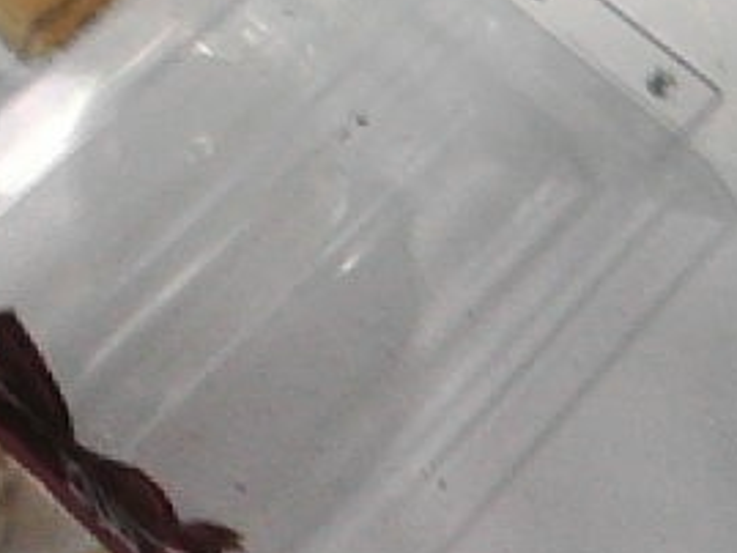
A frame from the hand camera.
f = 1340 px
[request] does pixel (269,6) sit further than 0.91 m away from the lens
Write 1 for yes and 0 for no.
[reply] 0
